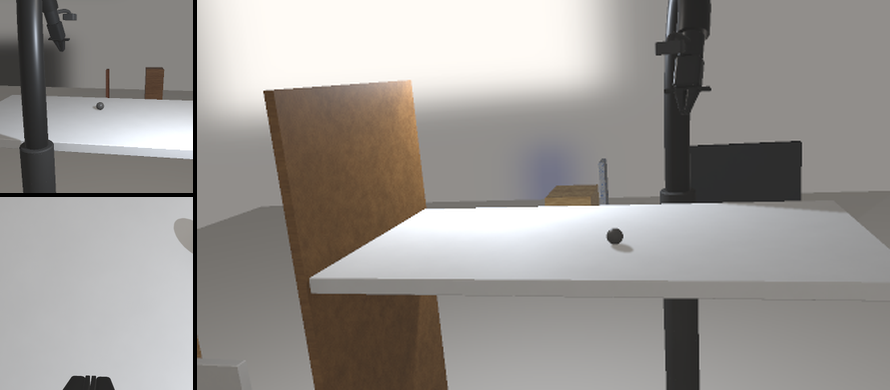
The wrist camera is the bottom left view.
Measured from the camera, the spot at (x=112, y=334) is 35.1 centimeters away.
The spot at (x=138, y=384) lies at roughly 35.0 centimeters from the camera.
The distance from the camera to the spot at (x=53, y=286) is 35.7 centimeters.
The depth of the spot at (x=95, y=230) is 35.0 centimeters.
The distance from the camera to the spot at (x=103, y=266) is 35.0 centimeters.
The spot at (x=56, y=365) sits 35.9 centimeters from the camera.
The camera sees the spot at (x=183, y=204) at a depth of 33.8 centimeters.
